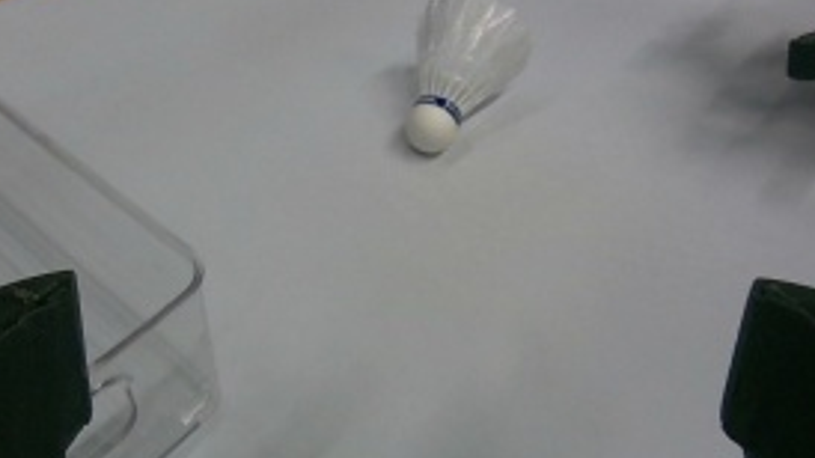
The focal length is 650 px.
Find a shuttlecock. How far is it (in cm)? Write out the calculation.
Pixel: (474, 34)
Opposite edges: (420, 68), (505, 81)
Span in the image = sqrt((505 - 420)^2 + (81 - 68)^2) = 86 px
Physical span: about 4.6 cm
Distance = focal length * physical span / span in the image = 650 * 4.6 / 86 = 34.8 cm
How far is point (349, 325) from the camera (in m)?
0.267
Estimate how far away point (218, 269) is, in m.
0.281
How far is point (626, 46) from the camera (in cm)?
41.7
